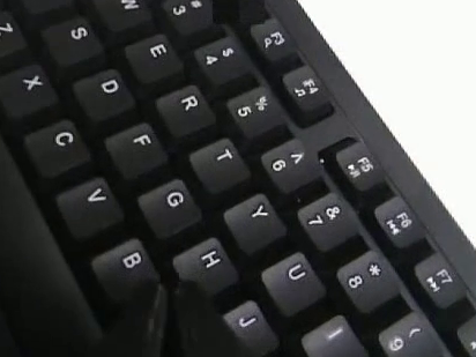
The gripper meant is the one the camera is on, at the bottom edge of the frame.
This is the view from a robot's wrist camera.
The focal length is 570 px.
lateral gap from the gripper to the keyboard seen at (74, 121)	Left 0.025 m
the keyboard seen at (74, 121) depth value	0.157 m
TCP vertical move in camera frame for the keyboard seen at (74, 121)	Up
